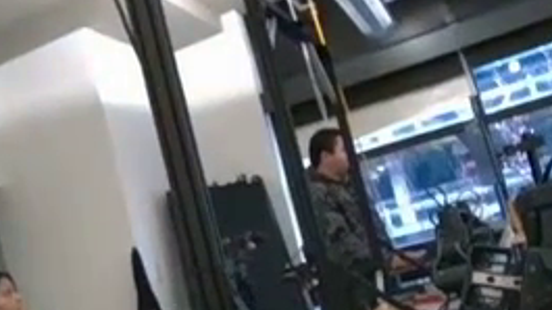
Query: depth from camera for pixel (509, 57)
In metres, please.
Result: 4.68 metres
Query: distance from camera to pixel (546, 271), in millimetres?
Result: 556 millimetres
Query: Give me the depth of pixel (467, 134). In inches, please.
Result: 185 inches
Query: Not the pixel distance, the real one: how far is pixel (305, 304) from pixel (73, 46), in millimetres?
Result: 3030 millimetres
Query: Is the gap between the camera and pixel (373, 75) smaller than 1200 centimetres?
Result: Yes
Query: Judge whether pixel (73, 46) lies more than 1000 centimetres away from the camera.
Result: No
